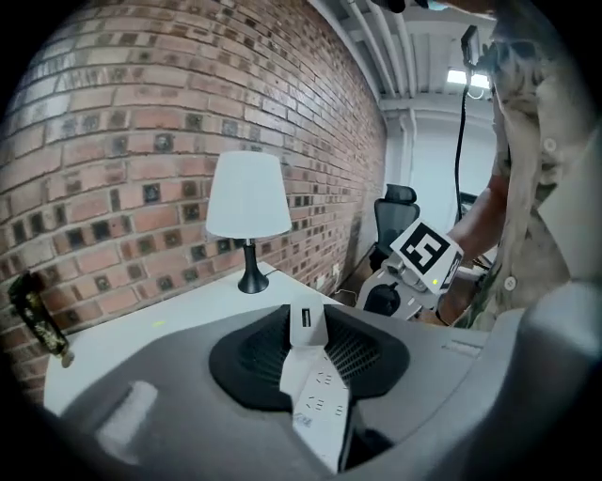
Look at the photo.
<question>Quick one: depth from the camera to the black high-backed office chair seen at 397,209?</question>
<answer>It's 107.7 centimeters away.</answer>
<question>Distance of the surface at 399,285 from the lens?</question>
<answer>Around 17.8 centimeters.</answer>
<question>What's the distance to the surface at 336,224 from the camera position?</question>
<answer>It's 102.1 centimeters away.</answer>
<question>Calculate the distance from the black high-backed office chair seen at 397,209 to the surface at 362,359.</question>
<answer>133.7 centimeters</answer>
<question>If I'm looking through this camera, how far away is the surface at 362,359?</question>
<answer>The depth is 5.4 centimeters.</answer>
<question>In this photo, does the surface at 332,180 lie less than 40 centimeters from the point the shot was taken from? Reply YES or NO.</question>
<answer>NO</answer>
